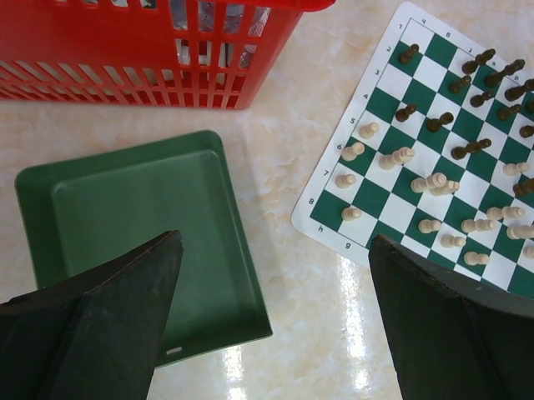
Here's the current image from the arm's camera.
Camera's-eye view: which sideways move, right or left, would risk hitting the dark pawn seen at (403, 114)?
Answer: right
A stop to keep the dark pawn from being shoved away by the gripper should go on which side of the dark pawn, left or right, in the camera's view?
Answer: right
If the left and right halves of the photo were swapped, would the part of the board seen at (394, 210) end up in the right half?
Answer: no
